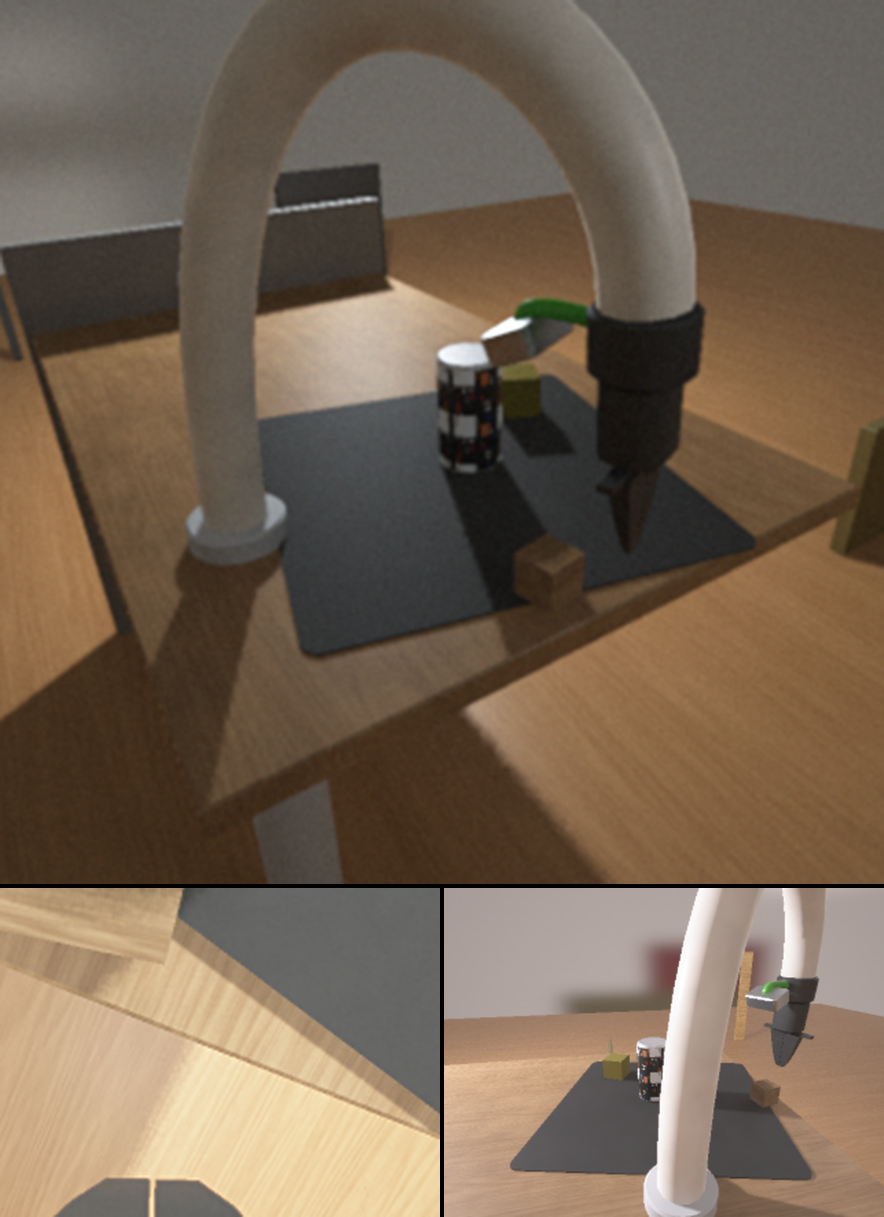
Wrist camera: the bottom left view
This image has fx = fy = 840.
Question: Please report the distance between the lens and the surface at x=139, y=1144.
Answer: That's 0.961 m.

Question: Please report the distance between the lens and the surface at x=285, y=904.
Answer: That's 0.202 m.

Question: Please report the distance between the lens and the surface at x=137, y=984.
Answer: That's 0.208 m.

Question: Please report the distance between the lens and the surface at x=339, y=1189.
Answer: That's 1.011 m.

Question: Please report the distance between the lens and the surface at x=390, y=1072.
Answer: That's 0.222 m.

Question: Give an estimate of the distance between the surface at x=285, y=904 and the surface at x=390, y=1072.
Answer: Around 0.053 m, point to point.

